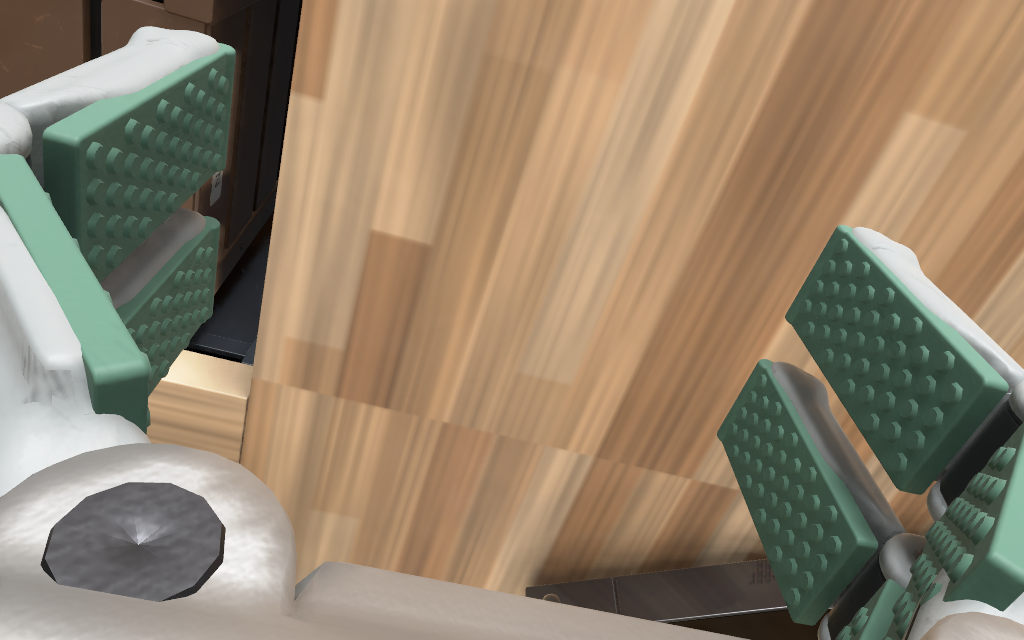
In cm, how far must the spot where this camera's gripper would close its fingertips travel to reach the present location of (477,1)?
30.5

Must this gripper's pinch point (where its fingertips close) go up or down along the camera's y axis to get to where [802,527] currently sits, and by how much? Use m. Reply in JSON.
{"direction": "down", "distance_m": 0.040}

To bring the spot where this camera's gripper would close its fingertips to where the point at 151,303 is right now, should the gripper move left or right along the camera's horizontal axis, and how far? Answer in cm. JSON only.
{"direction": "left", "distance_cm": 5.2}

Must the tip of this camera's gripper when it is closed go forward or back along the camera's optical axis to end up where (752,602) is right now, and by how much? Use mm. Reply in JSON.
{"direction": "forward", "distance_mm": 434}

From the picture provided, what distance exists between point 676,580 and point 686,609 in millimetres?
28

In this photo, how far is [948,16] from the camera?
0.389 meters

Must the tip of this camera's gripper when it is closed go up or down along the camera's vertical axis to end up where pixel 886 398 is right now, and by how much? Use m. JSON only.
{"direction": "down", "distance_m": 0.018}

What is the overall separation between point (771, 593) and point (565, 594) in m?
0.162

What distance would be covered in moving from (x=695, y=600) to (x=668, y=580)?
0.091ft

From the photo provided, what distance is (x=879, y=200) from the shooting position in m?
0.444

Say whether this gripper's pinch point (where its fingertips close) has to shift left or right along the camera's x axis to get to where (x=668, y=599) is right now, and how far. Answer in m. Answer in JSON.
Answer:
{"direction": "right", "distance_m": 0.124}

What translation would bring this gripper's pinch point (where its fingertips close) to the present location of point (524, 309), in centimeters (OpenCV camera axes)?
(0.8, 0.0, 35.7)

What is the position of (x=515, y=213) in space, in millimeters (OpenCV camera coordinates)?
(2, -66, 450)

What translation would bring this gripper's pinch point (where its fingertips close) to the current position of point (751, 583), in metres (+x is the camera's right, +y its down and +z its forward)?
(0.190, 0.216, 0.448)

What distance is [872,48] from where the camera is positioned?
0.398m

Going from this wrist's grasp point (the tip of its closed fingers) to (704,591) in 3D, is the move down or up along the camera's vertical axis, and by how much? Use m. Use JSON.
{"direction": "down", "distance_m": 0.223}

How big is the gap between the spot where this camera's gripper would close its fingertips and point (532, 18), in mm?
304

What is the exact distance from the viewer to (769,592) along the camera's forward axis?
1.861 ft

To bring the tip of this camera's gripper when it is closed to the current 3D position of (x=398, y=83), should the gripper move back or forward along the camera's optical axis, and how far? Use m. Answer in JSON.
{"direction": "forward", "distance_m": 0.280}

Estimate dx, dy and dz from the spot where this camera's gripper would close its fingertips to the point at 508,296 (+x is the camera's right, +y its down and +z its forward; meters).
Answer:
(-0.003, -0.009, 0.352)
